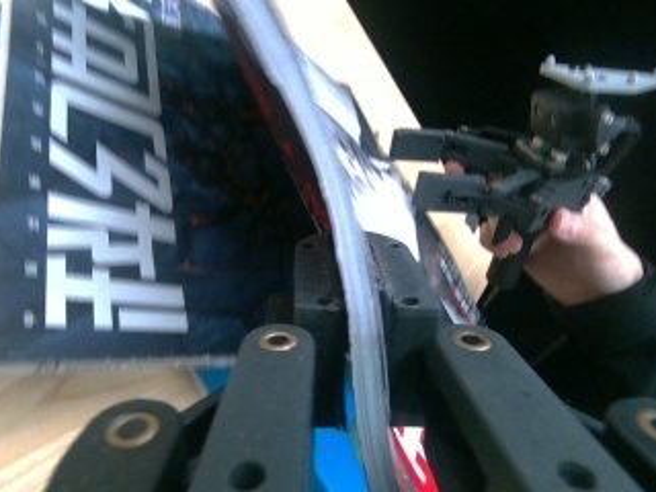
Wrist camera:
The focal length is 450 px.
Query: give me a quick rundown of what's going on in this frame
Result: A black gripper in the foreground has its jaws around the bent edge of a book or magazine over a light wooden surface. A dark printed page or cover with big white stylized characters is on the left. On the right, a person's hand holds another black gripper device against a dark background.
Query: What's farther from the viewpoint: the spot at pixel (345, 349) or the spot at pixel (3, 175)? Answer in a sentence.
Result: The spot at pixel (3, 175), it's more distant.
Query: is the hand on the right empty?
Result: No, it's holding a gripper.
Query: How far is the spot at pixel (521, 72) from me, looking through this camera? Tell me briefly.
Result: 1.101 meters, roughly.
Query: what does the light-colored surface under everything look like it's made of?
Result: Wood
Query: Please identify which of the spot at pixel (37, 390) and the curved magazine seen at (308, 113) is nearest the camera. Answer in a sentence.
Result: It's the curved magazine seen at (308, 113).
